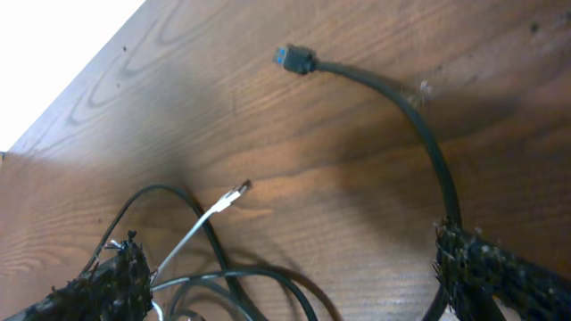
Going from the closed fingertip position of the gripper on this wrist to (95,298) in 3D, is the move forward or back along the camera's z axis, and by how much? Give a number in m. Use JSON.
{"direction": "back", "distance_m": 0.023}

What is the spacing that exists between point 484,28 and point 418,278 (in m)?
0.123

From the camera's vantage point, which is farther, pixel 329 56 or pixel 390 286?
pixel 329 56

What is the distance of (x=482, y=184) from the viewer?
0.125 meters

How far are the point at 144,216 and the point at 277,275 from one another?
177mm

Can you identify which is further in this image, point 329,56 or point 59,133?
point 59,133

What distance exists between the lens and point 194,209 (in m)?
0.239

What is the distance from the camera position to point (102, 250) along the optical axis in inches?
12.83

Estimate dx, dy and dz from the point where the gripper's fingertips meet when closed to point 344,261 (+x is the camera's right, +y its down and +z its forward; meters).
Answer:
(0.033, 0.020, 0.060)

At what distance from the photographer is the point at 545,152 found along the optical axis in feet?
0.376

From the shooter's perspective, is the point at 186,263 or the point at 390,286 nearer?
the point at 390,286

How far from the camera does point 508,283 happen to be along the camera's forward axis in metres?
0.065

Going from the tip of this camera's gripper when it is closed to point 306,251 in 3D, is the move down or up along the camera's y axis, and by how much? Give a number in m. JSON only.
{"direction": "down", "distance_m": 0.020}

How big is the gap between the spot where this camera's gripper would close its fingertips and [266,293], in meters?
0.099

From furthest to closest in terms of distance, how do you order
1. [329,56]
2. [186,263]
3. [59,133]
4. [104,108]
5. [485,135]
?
1. [59,133]
2. [104,108]
3. [186,263]
4. [329,56]
5. [485,135]

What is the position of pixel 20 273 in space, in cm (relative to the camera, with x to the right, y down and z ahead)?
(-44.1, 19.2, 48.4)

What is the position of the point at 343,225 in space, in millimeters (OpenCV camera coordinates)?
(33, 36, 160)

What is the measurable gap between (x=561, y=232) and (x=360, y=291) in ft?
0.279

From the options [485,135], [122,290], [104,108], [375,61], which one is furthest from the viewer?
[104,108]

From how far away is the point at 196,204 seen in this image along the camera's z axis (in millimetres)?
242

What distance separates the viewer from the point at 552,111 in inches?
4.57

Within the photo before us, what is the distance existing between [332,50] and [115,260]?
0.555ft

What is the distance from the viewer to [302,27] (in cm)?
21.2

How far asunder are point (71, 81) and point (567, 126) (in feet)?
2.279

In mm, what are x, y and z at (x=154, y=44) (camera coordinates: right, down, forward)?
(-161, -145, 362)

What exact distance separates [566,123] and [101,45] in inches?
23.27

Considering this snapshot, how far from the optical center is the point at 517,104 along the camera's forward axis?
4.86 inches
